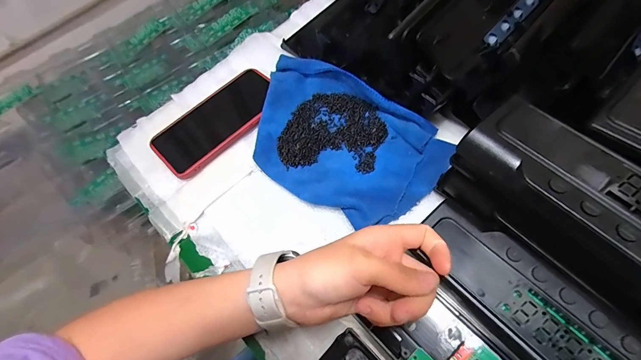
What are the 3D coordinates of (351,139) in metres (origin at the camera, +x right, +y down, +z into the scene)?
(0.034, -0.045, 0.367)

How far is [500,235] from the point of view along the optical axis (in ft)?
0.891

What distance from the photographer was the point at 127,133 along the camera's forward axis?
421 mm

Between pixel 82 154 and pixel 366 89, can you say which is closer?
pixel 366 89

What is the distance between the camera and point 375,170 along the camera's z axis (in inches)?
13.51

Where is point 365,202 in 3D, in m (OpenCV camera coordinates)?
(0.044, 0.022, 0.324)

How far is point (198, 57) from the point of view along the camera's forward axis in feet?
2.222

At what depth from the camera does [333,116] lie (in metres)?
0.387

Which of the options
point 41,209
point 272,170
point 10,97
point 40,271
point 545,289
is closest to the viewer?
point 545,289

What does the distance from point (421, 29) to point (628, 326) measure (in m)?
0.278

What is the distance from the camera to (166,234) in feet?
1.146

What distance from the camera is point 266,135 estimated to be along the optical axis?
37.3cm

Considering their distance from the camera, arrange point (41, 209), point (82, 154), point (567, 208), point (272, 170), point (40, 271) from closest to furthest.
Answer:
point (567, 208) < point (272, 170) < point (41, 209) < point (82, 154) < point (40, 271)

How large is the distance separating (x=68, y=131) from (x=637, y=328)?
32.23 inches

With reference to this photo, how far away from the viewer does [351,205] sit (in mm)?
325

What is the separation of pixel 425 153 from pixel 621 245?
174mm

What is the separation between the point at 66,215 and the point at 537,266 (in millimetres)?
633

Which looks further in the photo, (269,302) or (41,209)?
(41,209)

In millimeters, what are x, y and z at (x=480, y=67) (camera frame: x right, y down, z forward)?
(146, -102, 299)

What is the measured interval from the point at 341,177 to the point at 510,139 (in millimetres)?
160

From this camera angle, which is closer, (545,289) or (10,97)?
(545,289)

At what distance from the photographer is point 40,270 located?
3.958ft

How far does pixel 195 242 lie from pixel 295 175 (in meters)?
0.126
